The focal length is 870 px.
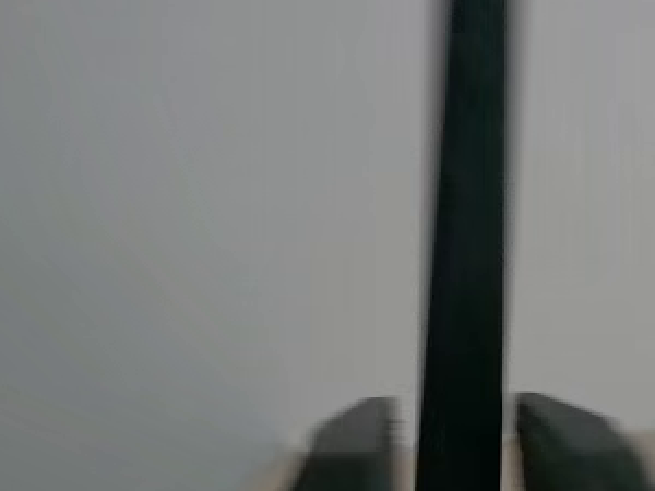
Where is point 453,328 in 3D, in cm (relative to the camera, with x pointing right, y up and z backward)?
(1.4, -0.9, -9.3)

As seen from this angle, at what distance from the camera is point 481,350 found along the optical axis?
0.303 feet

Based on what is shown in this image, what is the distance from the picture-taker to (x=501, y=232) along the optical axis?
95 millimetres

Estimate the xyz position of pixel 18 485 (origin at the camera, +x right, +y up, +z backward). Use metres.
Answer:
(-0.282, -0.220, -0.782)

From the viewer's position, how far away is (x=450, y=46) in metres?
0.097

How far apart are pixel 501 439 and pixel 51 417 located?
737 mm

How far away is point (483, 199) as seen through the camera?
94mm

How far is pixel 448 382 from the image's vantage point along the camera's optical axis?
92 millimetres

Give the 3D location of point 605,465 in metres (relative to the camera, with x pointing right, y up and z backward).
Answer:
(0.026, -0.020, -0.076)

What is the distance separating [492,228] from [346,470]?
3.1 centimetres

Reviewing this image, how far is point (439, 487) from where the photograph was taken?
0.090 meters

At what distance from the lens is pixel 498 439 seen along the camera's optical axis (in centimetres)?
9.2

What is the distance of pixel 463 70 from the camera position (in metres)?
0.095

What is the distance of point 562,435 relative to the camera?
8.2 cm
